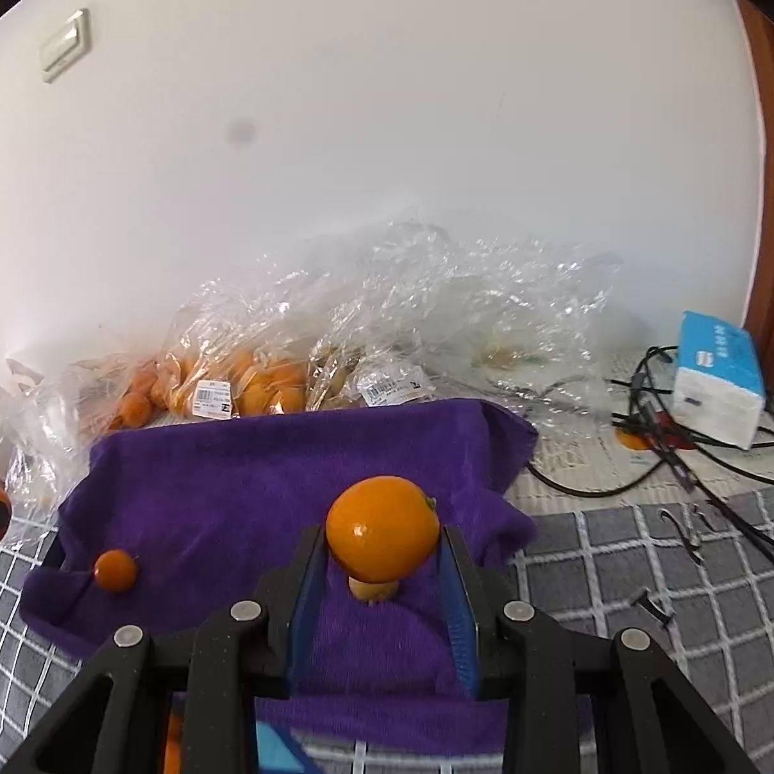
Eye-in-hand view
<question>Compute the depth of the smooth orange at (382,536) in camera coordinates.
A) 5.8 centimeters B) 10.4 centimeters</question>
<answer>B</answer>
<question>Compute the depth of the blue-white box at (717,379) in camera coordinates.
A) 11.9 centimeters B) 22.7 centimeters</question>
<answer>B</answer>
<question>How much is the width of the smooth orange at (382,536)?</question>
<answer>3.1 centimeters</answer>
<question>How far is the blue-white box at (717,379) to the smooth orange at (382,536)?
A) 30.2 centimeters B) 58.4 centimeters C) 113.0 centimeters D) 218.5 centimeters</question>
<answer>A</answer>
